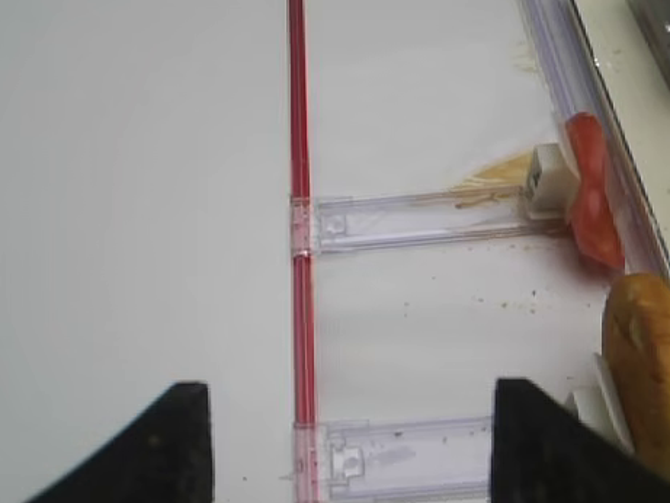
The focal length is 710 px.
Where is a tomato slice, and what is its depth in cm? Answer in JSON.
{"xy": [589, 212], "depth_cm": 35.0}
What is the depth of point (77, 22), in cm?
52.9
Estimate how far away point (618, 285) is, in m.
0.294
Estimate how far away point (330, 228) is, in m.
0.408
